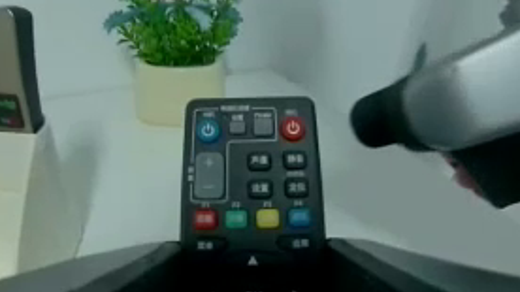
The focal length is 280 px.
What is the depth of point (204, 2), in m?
0.342
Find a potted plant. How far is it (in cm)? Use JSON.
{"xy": [178, 34], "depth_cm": 32.9}
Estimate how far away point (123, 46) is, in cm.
40.6
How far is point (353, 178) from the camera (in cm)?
30.3
